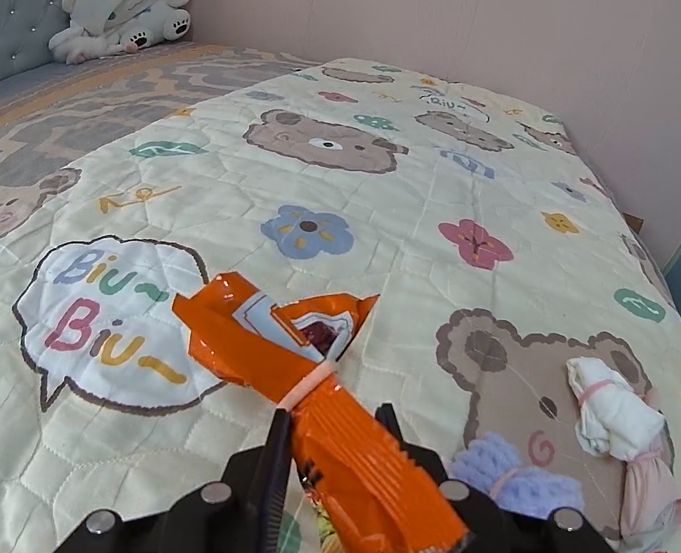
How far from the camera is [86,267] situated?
0.247m

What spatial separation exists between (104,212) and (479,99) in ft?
4.089

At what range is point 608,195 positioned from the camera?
2.367 feet

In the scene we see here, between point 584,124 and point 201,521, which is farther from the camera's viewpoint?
point 584,124

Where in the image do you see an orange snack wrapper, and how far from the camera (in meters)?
(363,463), 0.082 meters

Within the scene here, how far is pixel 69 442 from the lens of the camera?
0.485 ft

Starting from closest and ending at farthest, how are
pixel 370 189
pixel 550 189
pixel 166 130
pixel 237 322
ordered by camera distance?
pixel 237 322 < pixel 370 189 < pixel 166 130 < pixel 550 189

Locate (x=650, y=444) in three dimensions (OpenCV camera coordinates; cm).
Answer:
(21.4, 10.5, 17.9)

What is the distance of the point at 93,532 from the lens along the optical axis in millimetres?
54

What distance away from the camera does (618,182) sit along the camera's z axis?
1.217 metres

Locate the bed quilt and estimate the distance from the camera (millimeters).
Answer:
(268,200), 362 millimeters

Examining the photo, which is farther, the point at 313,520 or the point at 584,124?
the point at 584,124

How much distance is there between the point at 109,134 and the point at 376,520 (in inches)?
26.13

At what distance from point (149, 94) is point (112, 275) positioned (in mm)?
732

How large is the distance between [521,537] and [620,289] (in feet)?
1.448

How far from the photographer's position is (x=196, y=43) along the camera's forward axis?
1461 mm

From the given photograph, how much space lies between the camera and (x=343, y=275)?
0.960 feet

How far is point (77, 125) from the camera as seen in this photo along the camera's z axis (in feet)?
1.825

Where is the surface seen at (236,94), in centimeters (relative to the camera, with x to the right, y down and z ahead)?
(-20.4, -37.5, 69.6)
